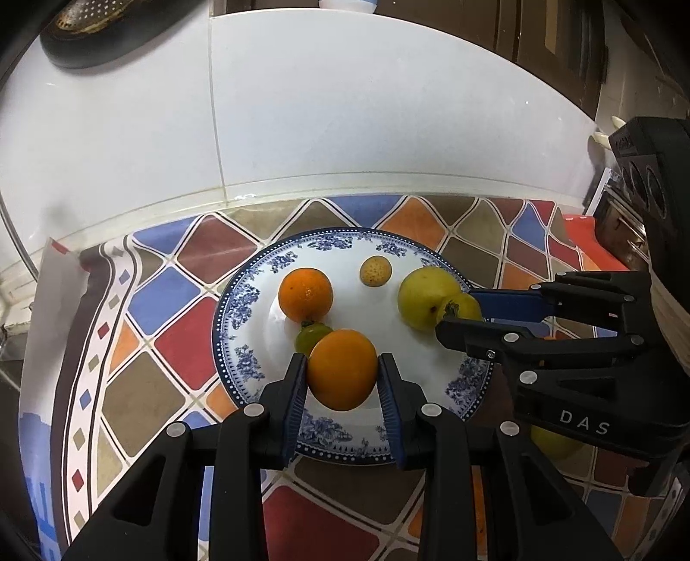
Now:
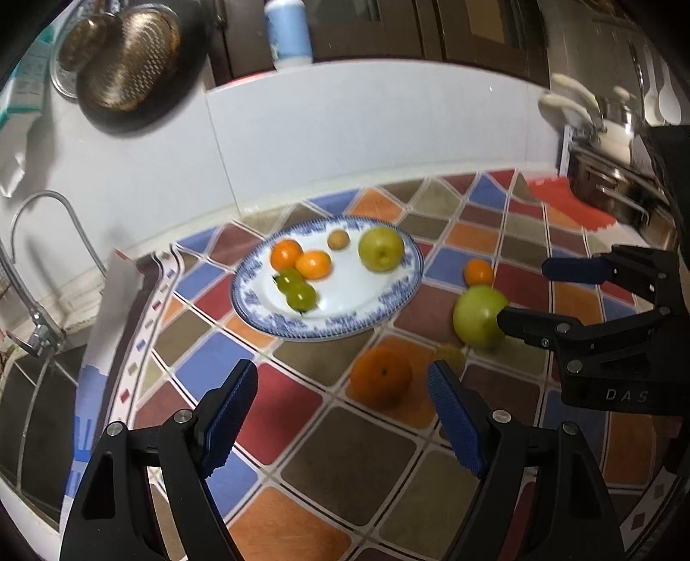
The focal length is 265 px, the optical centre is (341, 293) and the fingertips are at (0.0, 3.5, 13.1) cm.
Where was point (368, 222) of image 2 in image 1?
[409, 247]
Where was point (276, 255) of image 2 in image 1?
[293, 292]
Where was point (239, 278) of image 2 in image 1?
[227, 318]
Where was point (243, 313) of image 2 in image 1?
[233, 389]
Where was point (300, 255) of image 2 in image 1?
[329, 298]
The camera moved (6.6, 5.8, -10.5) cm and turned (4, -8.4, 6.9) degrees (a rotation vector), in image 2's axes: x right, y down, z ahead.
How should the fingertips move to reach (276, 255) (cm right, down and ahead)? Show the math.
In image 1: (293, 292)
Lens distortion: small
Corrected for the turn = (293, 292) rotated by (-4, 8.4, -6.9) degrees = (334, 314)
Shift in y = 314 - 255 = 59 px
Pixels from centre = 314 - 293 = 21 px
Depth = (focal length * move down - pixels from centre * move ahead) / shift = (265 * 5.8 - 21 * (-10.5)) / 59 = (1537 - (-220.5)) / 59 = 1757.5 / 59 = 29.8 cm
Right of the camera ≈ -7.5 cm
Down from the camera ≈ -4.3 cm
Offset = (right, down, depth) - fingertips = (-7.5, -4.3, 29.8) - (0.0, 3.5, 13.1) = (-7.5, -7.8, 16.7) cm
Would closing now pinch that exact spot? no
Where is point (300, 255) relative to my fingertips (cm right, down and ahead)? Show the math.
In image 1: (329, 298)
Lens distortion: small
Corrected for the turn = (329, 298) rotated by (-4, 8.4, -6.9) degrees = (370, 316)
Shift in x = 370 - 300 = 70 px
Pixels from centre = 370 - 341 = 29 px
Depth = (focal length * move right - pixels from centre * move ahead) / shift = (265 * 6.6 - 29 * (-10.5)) / 70 = (1749 - (-304.5)) / 70 = 2053.5 / 70 = 29.3 cm
Right of the camera = (x - centre x) * depth / focal length = (300 - 341) * 29.3 / 265 = -4.5 cm
Down from the camera = (y - centre y) * depth / focal length = (255 - 293) * 29.3 / 265 = -4.2 cm
Offset = (right, down, depth) - fingertips = (-4.5, -4.2, 29.3) - (0.0, 3.5, 13.1) = (-4.5, -7.7, 16.2) cm
Would closing now pinch that exact spot? no
